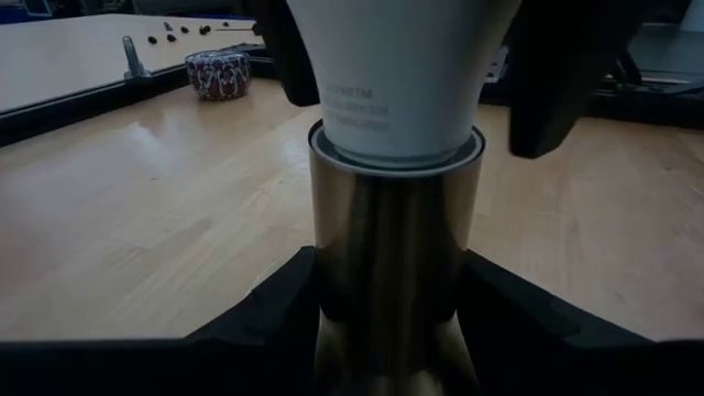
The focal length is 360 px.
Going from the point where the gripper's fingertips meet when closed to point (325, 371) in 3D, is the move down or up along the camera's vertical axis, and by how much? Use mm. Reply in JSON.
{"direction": "down", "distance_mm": 32}

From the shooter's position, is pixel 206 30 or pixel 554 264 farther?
pixel 206 30

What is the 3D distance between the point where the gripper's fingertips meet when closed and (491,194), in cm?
12.3

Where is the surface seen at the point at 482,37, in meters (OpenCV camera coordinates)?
(0.022, -0.028, 0.060)

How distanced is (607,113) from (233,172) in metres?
0.315

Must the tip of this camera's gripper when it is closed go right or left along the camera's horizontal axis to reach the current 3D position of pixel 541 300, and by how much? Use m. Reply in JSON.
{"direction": "right", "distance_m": 0.028}

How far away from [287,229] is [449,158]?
121mm

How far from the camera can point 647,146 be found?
10.35 inches

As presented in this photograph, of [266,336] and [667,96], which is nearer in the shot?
[266,336]

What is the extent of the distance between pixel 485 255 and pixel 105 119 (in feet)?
1.085

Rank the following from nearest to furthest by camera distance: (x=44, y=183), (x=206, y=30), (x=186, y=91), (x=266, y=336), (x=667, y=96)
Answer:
(x=266, y=336), (x=44, y=183), (x=667, y=96), (x=186, y=91), (x=206, y=30)

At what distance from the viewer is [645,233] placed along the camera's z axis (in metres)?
0.176

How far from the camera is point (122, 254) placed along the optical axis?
164 millimetres

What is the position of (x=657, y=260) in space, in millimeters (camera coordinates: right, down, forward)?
(138, 27, 160)

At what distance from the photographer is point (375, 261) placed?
0.084 m

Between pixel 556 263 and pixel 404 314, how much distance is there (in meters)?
0.103

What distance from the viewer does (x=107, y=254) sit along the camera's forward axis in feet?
0.539

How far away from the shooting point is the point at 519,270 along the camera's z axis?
6.13 inches

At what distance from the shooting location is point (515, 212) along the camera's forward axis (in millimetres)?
192

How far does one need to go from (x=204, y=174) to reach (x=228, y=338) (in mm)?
193

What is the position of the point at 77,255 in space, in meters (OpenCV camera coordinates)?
(-0.129, 0.025, 0.163)

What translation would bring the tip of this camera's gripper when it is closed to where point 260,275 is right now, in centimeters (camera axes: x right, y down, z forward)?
(-5.1, 1.3, 4.4)

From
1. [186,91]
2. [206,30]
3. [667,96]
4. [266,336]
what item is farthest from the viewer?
[206,30]

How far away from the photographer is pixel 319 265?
0.304 feet

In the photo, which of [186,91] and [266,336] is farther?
[186,91]

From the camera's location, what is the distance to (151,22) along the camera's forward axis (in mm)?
847

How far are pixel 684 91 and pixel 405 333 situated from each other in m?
0.340
